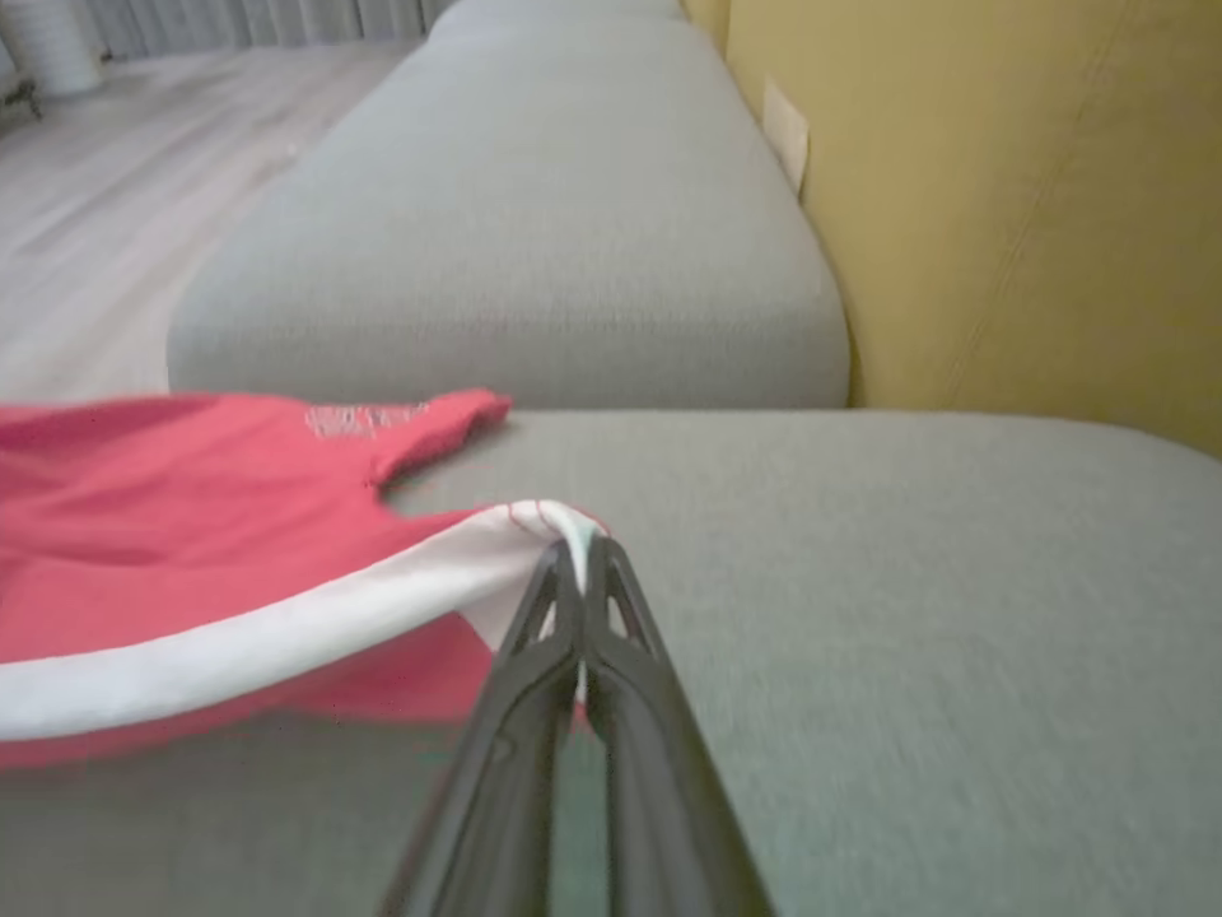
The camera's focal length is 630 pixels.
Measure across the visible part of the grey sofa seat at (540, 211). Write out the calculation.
Physical span ≈ 49.5 cm
Endpoints: (255, 211), (800, 211)
Span in the image = 800 - 255 = 545 px
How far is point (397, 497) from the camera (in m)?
0.272
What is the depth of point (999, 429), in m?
0.324
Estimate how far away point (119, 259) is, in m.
1.343
